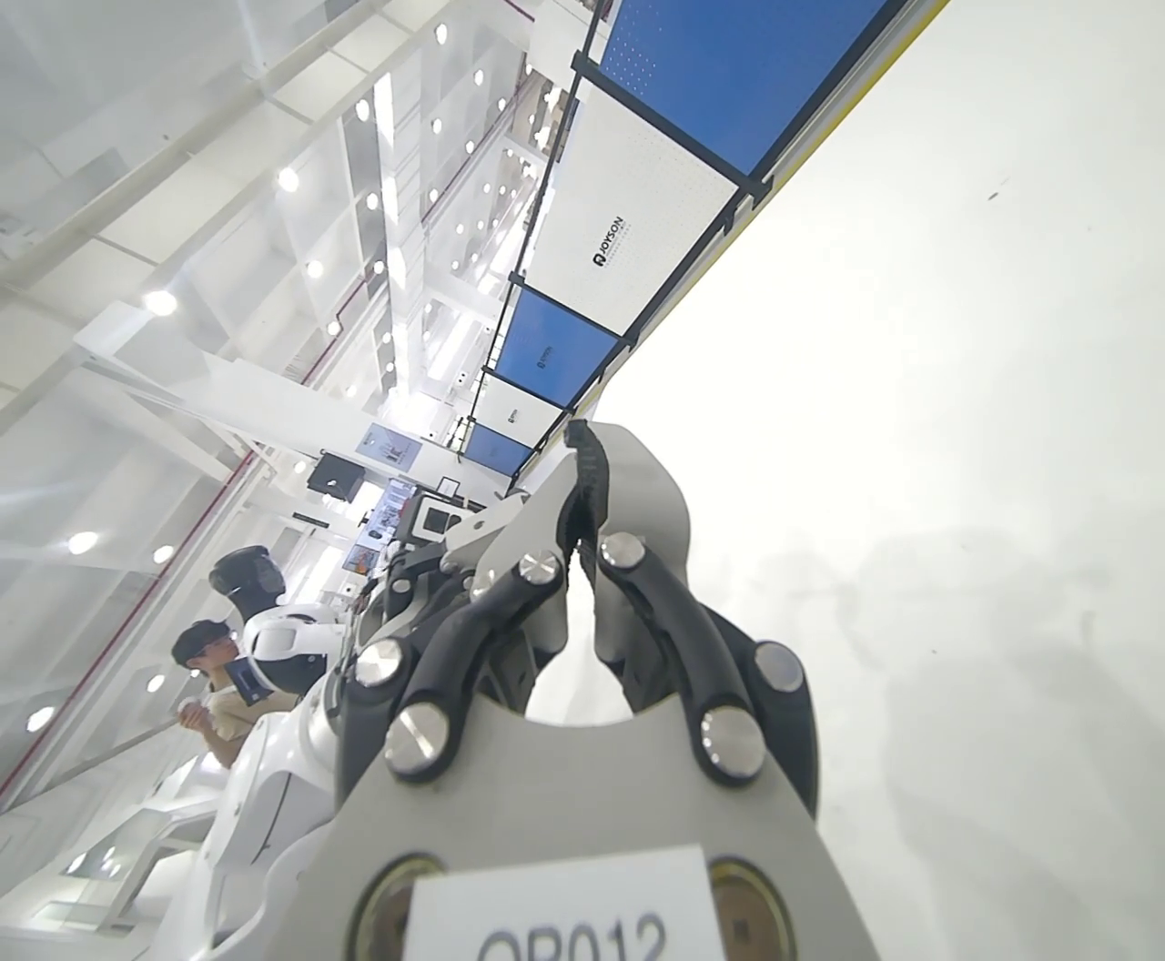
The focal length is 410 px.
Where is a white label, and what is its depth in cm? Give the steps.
Location: (644, 905)
Opposite edges: (411, 903), (713, 903)
Apparent span = 713 − 411 = 302 px
Physical span ≈ 3.2 cm
Depth = focal length × physical span / apparent span = 410 × 3.2 / 302 = 4.3 cm
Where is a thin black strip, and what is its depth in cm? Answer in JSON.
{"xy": [584, 68], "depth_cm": 176.1}
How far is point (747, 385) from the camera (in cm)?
30.0
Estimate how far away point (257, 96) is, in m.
3.410
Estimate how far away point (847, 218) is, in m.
0.269
